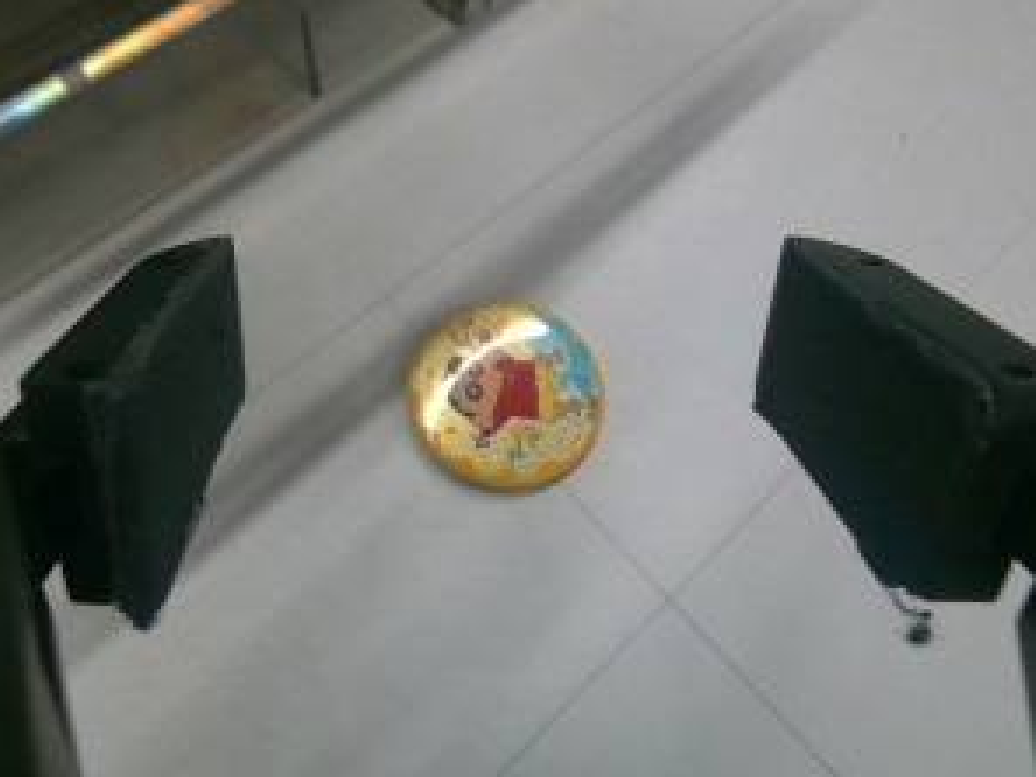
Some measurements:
In the real world, how wide is the round badge at (502, 372) in centimeters?
4.2

